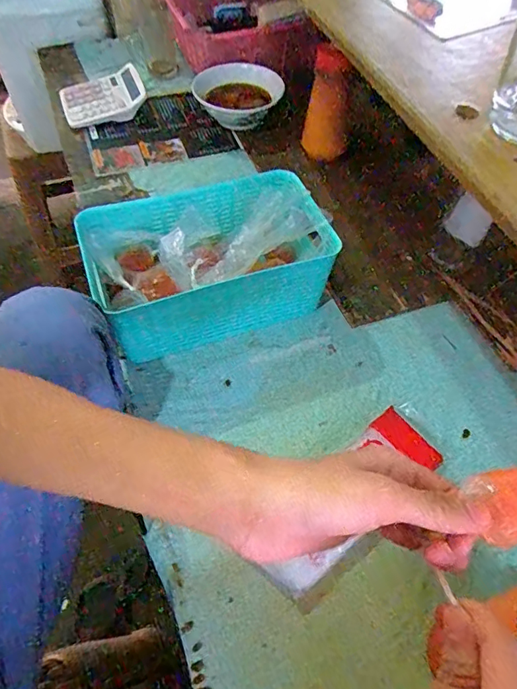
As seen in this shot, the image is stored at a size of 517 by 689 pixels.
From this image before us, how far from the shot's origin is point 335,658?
41.3 cm

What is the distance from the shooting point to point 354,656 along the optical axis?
16.18 inches

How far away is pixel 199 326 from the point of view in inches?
22.08

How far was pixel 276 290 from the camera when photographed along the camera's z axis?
0.571 m

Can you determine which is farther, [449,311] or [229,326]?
[449,311]

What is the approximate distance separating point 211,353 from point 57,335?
7.27 inches

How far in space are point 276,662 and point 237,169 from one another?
0.736 meters

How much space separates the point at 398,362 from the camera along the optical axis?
1.977 ft

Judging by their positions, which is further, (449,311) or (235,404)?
(449,311)

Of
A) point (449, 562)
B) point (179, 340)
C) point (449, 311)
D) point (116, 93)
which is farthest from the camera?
point (116, 93)

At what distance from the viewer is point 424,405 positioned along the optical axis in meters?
0.568

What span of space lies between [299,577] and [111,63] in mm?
1323

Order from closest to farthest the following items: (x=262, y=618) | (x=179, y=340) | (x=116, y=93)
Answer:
(x=262, y=618) → (x=179, y=340) → (x=116, y=93)

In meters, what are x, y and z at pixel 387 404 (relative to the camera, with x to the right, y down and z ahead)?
(0.151, 0.070, 0.566)

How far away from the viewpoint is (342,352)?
605 mm

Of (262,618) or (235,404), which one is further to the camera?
(235,404)

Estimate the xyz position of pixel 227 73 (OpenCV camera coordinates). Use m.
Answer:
(-0.059, -0.508, 0.907)

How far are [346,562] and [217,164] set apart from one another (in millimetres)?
671

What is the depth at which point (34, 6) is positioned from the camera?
1237 mm

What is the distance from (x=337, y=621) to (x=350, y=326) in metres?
0.337

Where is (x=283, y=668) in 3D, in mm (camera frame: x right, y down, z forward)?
(22, 277, 414)

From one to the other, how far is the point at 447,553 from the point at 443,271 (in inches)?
19.48

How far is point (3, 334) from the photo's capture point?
0.437 meters
